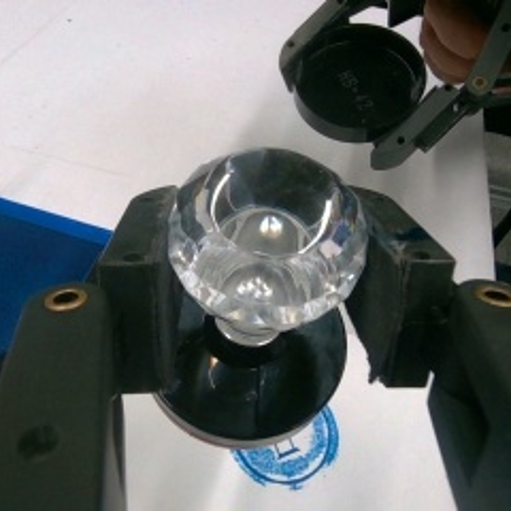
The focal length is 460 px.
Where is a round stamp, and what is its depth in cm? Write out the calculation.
Pixel: (282, 463)
Opposite edges: (252, 476), (337, 436)
Size in the image = √((337 − 252)² + (476 − 436)²) = 94 px
Actual size ≈ 3.8 cm
Depth = focal length × actual size / size in the image = 460 × 3.8 / 94 = 18.6 cm
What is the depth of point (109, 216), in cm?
25.0
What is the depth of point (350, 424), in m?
0.190
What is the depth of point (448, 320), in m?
0.070
